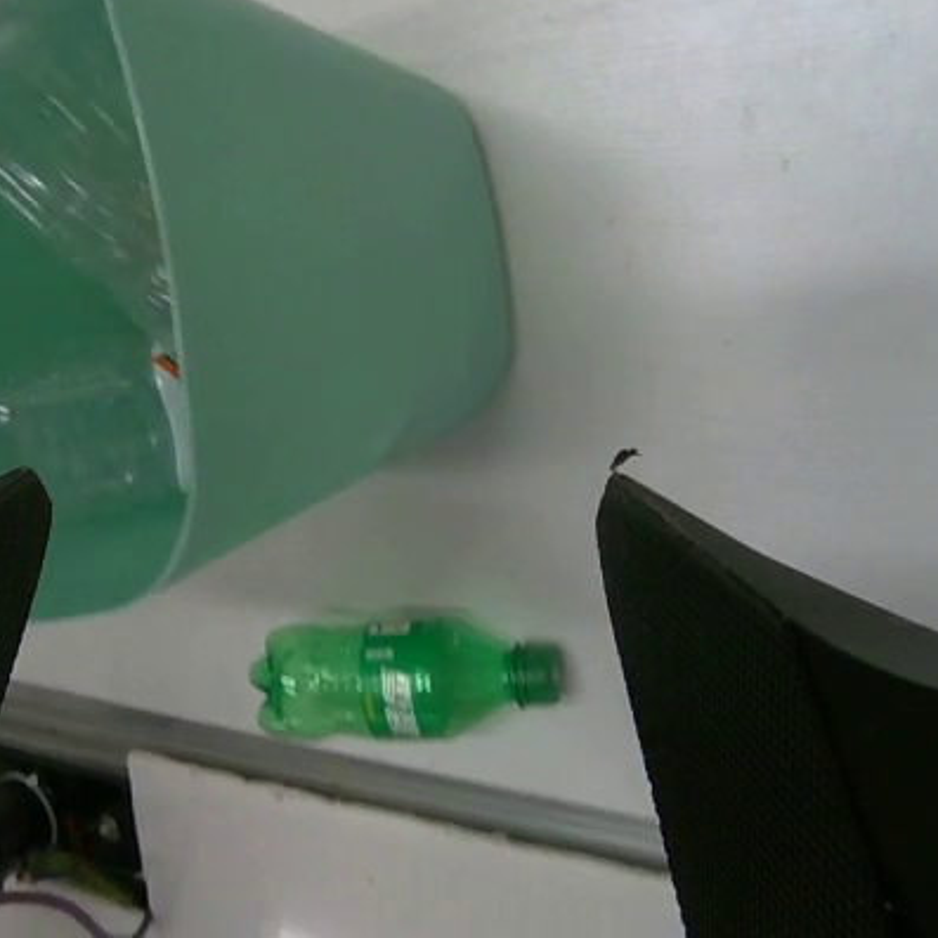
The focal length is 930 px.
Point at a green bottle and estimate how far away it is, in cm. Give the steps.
Position in the image: (407, 674)
Endpoints: (251, 684), (565, 668)
Span in pixels = sqrt((565 - 251)^2 + (684 - 668)^2) = 314 px
Actual span ≈ 16.6 cm
Depth = focal length * actual span / span in pixels = 930 * 16.6 / 314 = 49.2 cm
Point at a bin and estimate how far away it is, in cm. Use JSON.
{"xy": [289, 277], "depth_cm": 27.3}
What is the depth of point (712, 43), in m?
0.397
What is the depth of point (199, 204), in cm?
24.1
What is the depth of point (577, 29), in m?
0.425
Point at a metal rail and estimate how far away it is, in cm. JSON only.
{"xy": [383, 778], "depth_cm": 54.3}
